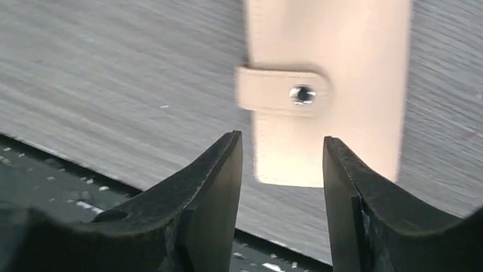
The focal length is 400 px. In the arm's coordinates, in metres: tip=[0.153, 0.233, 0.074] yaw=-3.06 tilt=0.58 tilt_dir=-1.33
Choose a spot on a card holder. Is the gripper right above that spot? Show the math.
Card holder: pixel (323, 74)
Spot straight below the gripper: (290, 106)
Error right in the image ~ 0.015 m
Error up in the image ~ 0.016 m
Image right, in the arm's axes = (cos(yaw), sin(yaw)) = (cos(-3.06), sin(-3.06)) = (-0.997, -0.082)
Image up, in the arm's axes = (-sin(yaw), cos(yaw)) = (0.082, -0.997)
Move = error right * image right + error up * image up = 0.015 * (-0.997, -0.082) + 0.016 * (0.082, -0.997) = (-0.014, -0.017) m
Target = tip + move = (0.153, 0.233) + (-0.014, -0.017) = (0.139, 0.216) m
Distance to move = sqrt((-0.014)**2 + (-0.017)**2) = 0.022 m
Lined up (within 0.02 m)? 0.022 >= 0.02, so no
